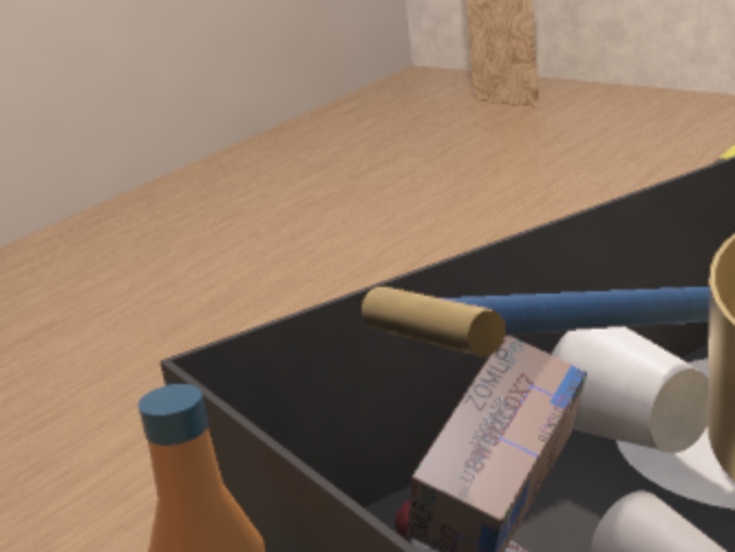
Q1. Next, the distance between the hammer at pixel (526, 314) and the spot at (548, 506).
a. 19.0 cm b. 88.2 cm c. 190.3 cm d. 40.9 cm
A1. a

Q2. Distance from camera to the spot at (102, 544) minus distance to the spot at (685, 378): what is it?
a. 84.4 cm b. 123.7 cm c. 57.6 cm d. 39.3 cm
A2. b

Q3. From the viewpoint of this shot, is the hammer at pixel (526, 314) under 40 cm away?
a. No b. Yes
A3. a

Q4. Quick one: depth of the spot at (473, 416)?
a. 106.5 cm b. 73.1 cm c. 155.2 cm
A4. b

Q5. camera to the spot at (718, 398) distance pls
a. 72.9 cm b. 153.0 cm c. 321.1 cm
A5. a

Q6. Need depth of the spot at (382, 482) from the camera.
a. 39.0 cm b. 91.2 cm c. 59.6 cm d. 25.5 cm
A6. b

